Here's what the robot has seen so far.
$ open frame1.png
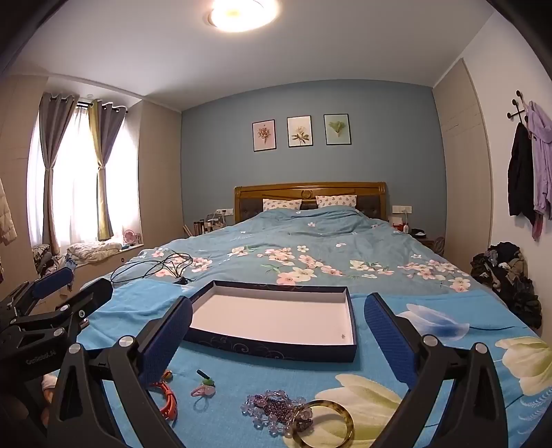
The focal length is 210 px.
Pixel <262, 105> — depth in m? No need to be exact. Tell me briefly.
About 2.3 m.
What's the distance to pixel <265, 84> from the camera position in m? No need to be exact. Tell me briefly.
I'd say 2.2 m.
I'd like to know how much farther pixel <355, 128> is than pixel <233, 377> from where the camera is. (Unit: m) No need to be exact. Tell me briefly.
Something like 1.9 m.
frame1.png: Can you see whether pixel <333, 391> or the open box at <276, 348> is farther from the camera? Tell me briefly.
The open box at <276, 348> lies farther out.
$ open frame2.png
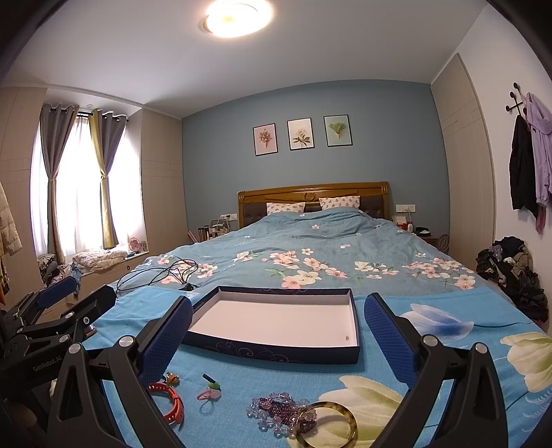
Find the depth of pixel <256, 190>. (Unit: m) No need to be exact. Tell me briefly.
2.5 m, roughly.
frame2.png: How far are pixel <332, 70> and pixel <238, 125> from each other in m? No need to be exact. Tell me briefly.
roughly 1.4 m
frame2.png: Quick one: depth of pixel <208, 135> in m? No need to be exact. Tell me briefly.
Maybe 2.7 m.
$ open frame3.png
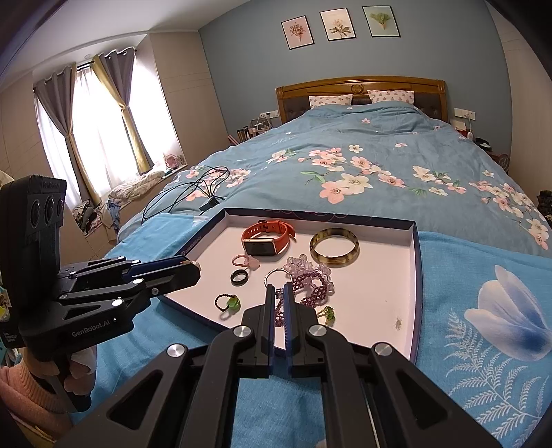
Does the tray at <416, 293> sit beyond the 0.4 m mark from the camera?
No
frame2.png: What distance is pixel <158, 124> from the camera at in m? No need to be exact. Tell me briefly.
That's 2.3 m.
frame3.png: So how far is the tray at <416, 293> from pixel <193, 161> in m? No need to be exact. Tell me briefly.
~2.7 m
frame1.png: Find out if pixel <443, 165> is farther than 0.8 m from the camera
Yes
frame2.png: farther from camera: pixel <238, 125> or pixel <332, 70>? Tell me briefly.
Pixel <238, 125> is further.
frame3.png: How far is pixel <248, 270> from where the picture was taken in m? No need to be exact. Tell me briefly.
That's 0.3 m.
